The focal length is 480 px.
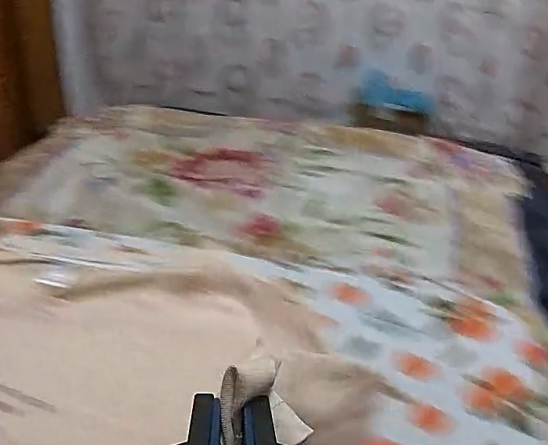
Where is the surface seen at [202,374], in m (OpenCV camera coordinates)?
(-0.047, 0.101, 0.318)

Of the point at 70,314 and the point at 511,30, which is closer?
the point at 70,314

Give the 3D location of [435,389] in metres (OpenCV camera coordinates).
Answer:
(0.108, 0.106, 0.298)

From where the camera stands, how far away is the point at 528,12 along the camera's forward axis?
1.640 metres

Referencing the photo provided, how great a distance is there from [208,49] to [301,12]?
433mm

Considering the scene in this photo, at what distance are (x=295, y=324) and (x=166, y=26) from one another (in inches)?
77.37

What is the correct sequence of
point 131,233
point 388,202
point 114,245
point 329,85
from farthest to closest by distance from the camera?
point 329,85 > point 388,202 > point 131,233 > point 114,245

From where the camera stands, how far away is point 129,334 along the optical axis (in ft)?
1.151

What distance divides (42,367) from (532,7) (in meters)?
2.022

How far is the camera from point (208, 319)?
36.3 centimetres

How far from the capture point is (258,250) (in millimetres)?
901

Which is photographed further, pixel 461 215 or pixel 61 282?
pixel 461 215

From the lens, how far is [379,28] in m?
1.858

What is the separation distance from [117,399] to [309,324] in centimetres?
14.6

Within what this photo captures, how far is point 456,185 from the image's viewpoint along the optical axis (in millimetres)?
1180

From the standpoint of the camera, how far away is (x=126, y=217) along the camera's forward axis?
99.7 centimetres

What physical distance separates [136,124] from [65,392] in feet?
4.003

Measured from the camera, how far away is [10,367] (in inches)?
12.51

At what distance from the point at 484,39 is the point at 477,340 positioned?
70.05 inches

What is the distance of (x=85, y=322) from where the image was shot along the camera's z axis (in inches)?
14.24

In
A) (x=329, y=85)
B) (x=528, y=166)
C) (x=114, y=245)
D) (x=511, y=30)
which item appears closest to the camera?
(x=114, y=245)

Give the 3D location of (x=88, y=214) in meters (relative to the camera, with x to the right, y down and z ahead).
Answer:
(-0.394, -0.024, 1.010)

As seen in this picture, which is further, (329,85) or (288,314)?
(329,85)
